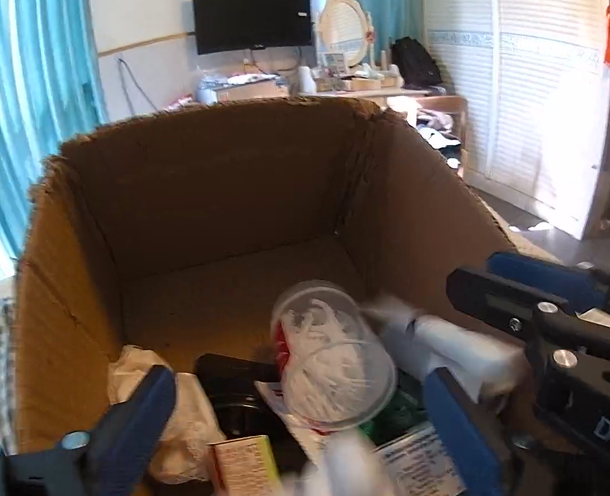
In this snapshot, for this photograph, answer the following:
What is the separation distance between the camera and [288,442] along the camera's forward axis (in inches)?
6.36

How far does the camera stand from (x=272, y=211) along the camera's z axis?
0.889ft

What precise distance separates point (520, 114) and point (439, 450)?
239.0 centimetres

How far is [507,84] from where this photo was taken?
181.1 centimetres

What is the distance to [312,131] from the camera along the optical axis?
0.22 meters

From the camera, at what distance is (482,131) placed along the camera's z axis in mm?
2157

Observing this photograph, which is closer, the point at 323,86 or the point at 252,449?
the point at 252,449

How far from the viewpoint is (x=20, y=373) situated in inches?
3.16

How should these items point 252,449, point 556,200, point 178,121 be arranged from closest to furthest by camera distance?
1. point 252,449
2. point 178,121
3. point 556,200

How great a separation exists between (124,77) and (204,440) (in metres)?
1.99

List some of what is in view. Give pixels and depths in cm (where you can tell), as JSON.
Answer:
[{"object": "clear glossy plastic cup", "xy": [334, 351]}, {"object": "cardboard box", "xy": [223, 173], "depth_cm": 22.1}]

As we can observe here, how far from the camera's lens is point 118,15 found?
1.35 m

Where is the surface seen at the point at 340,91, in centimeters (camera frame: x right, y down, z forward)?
(20.6, -91.9, 186.1)

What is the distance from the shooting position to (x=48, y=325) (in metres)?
0.11

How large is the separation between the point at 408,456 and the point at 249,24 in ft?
6.95

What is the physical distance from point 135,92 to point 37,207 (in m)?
1.90

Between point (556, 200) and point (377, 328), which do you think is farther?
point (556, 200)

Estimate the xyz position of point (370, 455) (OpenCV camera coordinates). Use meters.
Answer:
(0.029, 0.089, 0.127)
